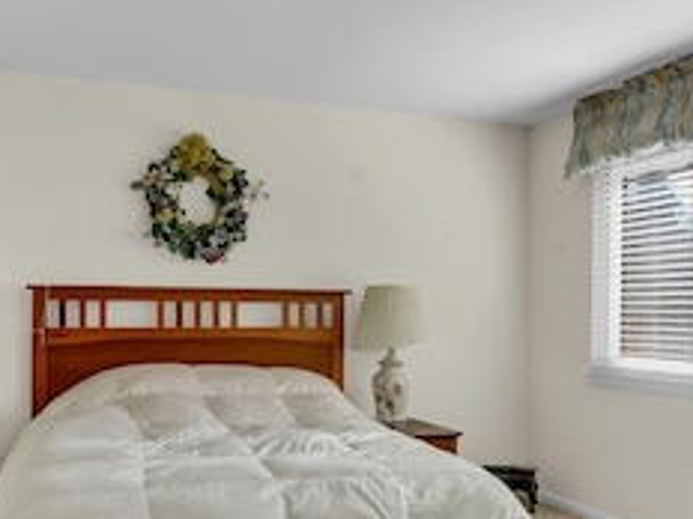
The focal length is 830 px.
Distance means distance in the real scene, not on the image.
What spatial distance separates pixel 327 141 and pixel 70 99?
139cm

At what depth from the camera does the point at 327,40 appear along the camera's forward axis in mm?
3670

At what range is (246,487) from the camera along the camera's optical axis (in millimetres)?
2467

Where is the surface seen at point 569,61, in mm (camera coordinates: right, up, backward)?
(1051, 929, -3911)

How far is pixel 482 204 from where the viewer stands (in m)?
5.14

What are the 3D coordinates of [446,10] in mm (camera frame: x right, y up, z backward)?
(398, 977, -3293)

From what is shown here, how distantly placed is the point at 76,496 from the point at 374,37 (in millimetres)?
2251

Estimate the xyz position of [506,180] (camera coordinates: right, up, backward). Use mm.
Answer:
(1010, 491, -5218)

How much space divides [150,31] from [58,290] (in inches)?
56.0

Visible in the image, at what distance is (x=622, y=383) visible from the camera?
4.32 meters

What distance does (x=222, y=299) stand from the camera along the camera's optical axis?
4475 millimetres

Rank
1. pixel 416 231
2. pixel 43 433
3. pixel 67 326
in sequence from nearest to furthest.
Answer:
pixel 43 433 < pixel 67 326 < pixel 416 231

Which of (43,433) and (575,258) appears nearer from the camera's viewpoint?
(43,433)

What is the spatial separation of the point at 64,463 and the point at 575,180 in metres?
3.27

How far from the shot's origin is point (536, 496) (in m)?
4.83

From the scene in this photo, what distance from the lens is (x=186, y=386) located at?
12.8 ft

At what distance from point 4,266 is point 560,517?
3225 mm

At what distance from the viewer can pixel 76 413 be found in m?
3.52

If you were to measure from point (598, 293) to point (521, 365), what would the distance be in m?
0.82

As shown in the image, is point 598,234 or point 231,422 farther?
point 598,234

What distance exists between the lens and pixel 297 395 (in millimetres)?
4041

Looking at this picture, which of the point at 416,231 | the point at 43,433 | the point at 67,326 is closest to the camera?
the point at 43,433
